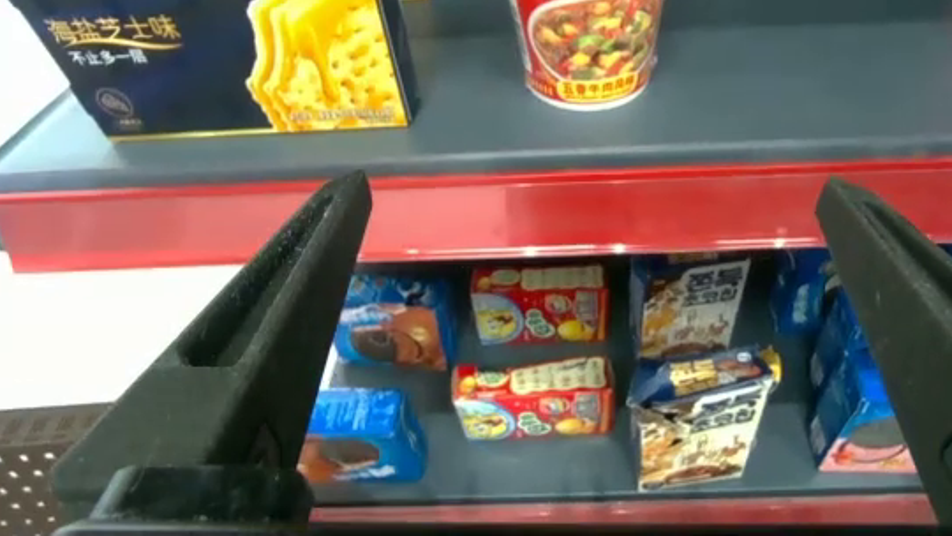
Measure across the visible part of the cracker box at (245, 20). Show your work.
True size ~ 16.3 cm
Edges: (35, 34), (399, 10)
Size in the image = sqrt((399 - 35)**2 + (34 - 10)**2) = 365 px
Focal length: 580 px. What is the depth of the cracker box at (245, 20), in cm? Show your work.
Depth = focal length * true size / size in the image = 580 * 16.3 / 365 = 25.9 cm
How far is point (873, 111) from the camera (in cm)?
28.3
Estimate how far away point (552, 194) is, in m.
0.265
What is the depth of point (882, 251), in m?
0.103
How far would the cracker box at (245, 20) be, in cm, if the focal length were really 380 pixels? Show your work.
Depth = focal length * true size / size in the image = 380 * 16.3 / 365 = 17.0 cm
